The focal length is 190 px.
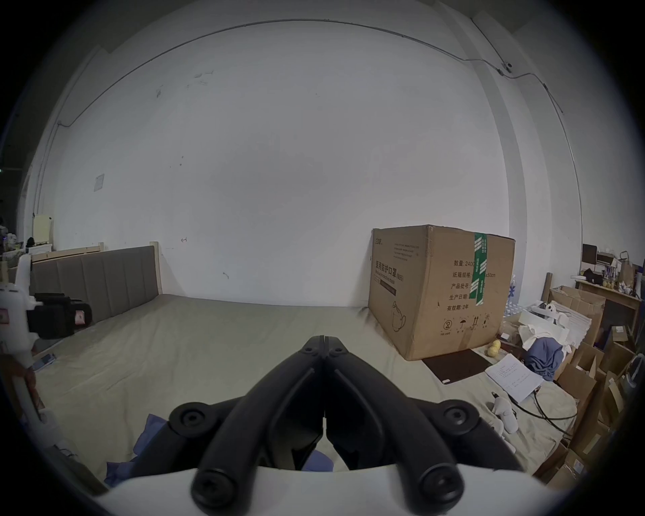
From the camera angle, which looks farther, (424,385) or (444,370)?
(444,370)

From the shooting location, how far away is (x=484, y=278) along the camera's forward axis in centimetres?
57.3

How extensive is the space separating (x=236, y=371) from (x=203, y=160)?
126.9cm

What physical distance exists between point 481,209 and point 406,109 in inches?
38.77

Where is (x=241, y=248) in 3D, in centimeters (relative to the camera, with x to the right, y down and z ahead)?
(-50.4, -6.0, 112.0)

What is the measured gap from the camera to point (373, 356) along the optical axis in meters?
0.63

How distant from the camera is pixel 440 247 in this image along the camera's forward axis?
55.3 cm

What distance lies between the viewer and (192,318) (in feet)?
2.65

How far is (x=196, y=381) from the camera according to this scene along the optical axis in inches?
16.13

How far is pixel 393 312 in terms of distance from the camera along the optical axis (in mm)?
791

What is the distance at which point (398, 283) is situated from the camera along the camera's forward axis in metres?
0.76

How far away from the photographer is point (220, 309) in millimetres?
975

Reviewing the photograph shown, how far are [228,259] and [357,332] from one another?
34.51 inches

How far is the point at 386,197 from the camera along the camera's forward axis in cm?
113.3

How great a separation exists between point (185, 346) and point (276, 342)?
14.72 inches

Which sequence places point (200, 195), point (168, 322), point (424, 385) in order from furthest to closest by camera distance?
point (200, 195)
point (168, 322)
point (424, 385)

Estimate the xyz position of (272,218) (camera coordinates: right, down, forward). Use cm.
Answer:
(-30.0, -23.9, 111.2)

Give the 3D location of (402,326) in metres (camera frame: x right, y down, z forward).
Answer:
(0.318, 0.267, 0.681)

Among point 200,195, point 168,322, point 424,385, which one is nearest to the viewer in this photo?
point 424,385

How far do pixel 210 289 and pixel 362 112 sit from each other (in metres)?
1.59

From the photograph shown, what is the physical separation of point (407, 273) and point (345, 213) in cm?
58.6

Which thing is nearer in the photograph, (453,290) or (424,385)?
(424,385)

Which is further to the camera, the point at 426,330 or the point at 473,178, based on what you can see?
the point at 473,178
